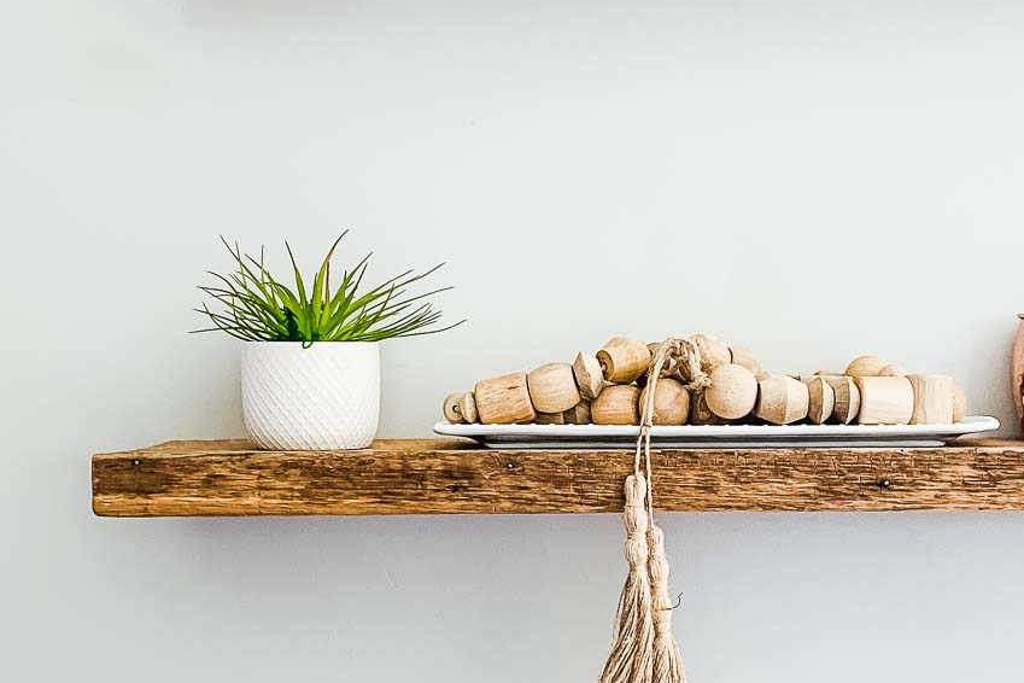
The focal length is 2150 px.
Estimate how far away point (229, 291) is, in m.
1.72
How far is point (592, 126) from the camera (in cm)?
173.3
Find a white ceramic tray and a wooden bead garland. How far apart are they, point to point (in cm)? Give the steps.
White ceramic tray: at (723, 436), depth ≈ 156.5 cm
Wooden bead garland: at (704, 389), depth ≈ 157.3 cm
Offset in the image plane ≈ 3.6 cm
Depth offset = 157.3 - 156.5 = 0.8 cm
Distance = √(offset in the image plane² + depth offset²) = √(3.6² + 0.8²) = 3.7 cm
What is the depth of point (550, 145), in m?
1.73
